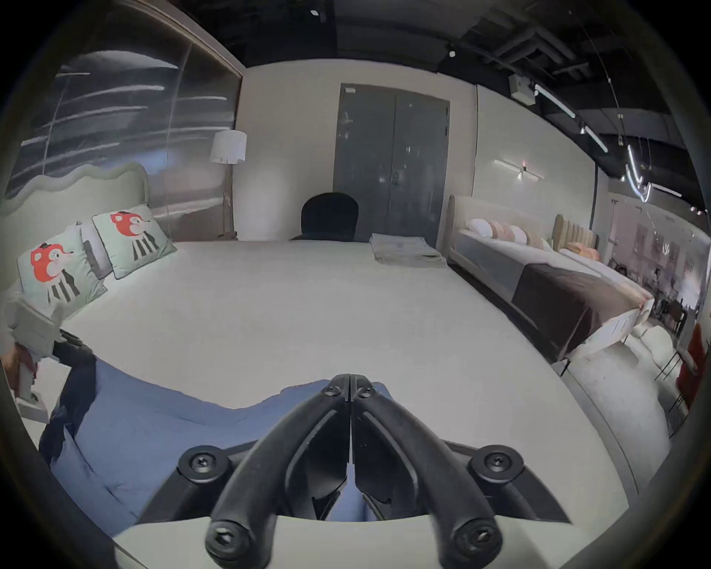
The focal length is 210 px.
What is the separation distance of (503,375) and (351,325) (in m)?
0.32

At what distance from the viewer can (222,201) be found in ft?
6.85

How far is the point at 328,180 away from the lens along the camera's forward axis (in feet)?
7.67

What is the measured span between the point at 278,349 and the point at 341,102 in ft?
9.29

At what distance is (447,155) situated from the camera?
87.56 inches

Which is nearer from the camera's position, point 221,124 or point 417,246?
point 417,246

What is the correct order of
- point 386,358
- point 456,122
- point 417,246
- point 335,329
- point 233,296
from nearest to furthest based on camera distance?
point 386,358
point 335,329
point 233,296
point 417,246
point 456,122

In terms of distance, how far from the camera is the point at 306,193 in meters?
2.37

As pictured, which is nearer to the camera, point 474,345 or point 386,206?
point 474,345

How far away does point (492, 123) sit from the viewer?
196.0 centimetres

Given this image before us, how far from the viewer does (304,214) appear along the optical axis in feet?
5.49

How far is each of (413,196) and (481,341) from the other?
2.47 m

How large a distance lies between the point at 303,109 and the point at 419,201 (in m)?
1.89

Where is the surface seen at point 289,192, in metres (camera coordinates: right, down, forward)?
(-0.805, -1.136, 2.338)

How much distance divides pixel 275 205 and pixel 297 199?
28.2cm

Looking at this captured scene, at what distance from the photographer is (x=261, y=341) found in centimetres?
36.1

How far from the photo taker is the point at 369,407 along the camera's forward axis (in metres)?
0.08

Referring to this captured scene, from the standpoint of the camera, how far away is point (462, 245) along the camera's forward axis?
2237mm

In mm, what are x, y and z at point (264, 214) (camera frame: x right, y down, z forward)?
(-1143, -895, 2403)

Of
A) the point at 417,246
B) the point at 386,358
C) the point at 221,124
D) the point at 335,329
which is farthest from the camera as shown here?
the point at 221,124

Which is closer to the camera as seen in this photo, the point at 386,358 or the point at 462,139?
the point at 386,358

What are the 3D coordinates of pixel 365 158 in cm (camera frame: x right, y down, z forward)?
(11.8, -154.2, 225.2)

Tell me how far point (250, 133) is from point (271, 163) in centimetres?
54.7
